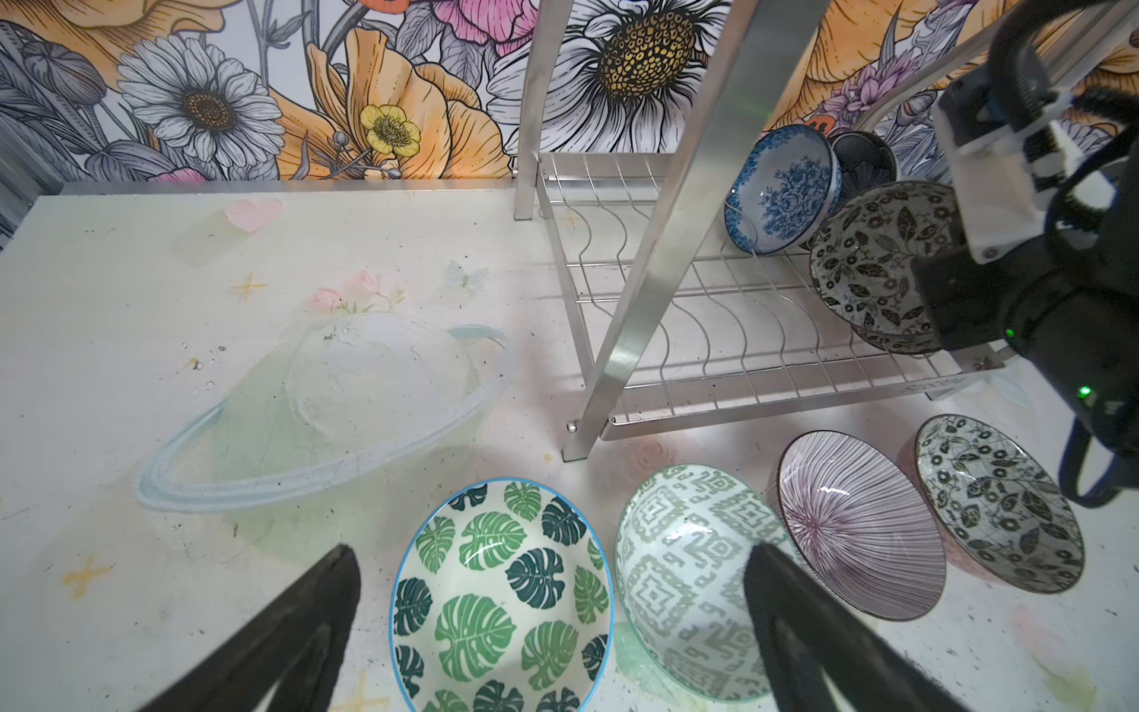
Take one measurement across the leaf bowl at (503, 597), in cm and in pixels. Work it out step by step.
Actual size ≈ 12.3 cm
Opposite edges: (393, 595), (613, 595)
Size in pixels = 613 - 393 = 220 px
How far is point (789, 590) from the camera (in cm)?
8.2
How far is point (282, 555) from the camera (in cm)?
26.4
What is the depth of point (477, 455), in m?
0.315
